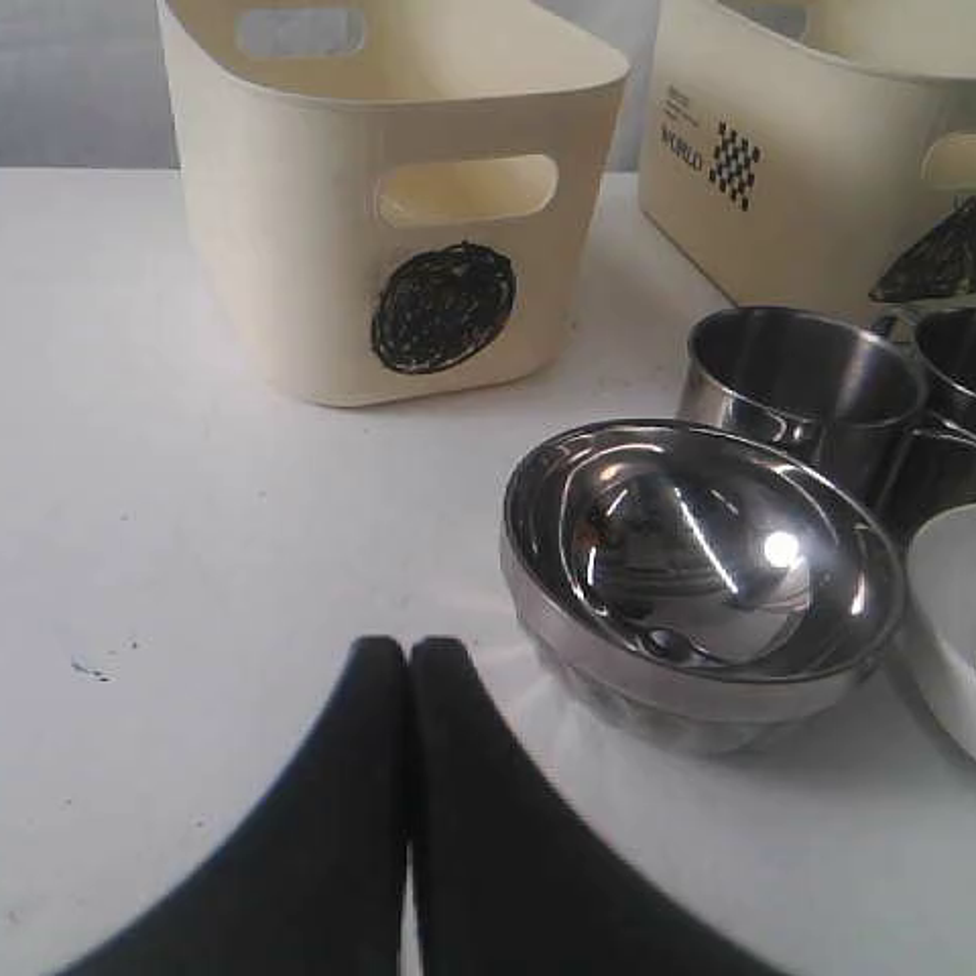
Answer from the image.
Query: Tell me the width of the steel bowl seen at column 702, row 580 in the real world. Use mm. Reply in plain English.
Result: The breadth of the steel bowl seen at column 702, row 580 is about 113 mm.
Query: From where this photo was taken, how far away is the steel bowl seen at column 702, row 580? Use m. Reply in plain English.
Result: In this image, the depth of the steel bowl seen at column 702, row 580 is roughly 0.311 m.
